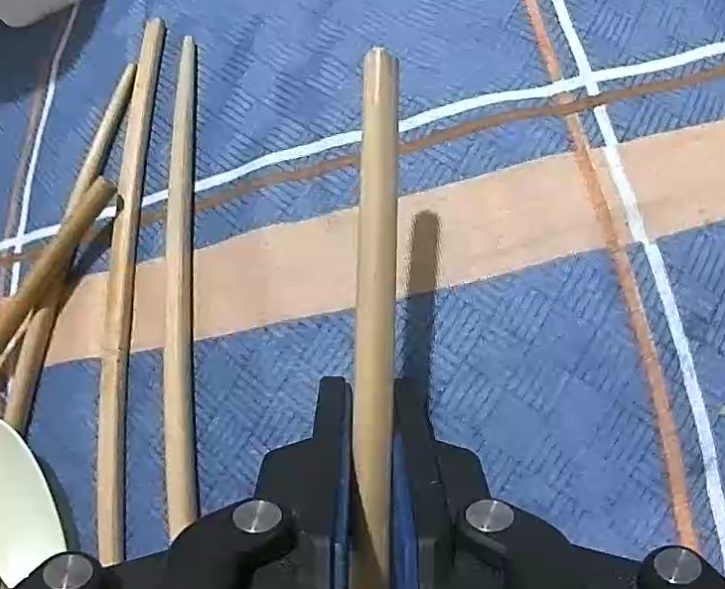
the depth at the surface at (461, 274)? 0.137 m.
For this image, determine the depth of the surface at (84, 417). 0.156 m.
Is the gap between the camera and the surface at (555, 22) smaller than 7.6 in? Yes.
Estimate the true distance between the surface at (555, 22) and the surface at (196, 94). 0.110 m.
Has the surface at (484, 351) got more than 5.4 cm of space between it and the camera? Yes.
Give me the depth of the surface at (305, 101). 0.165 m.
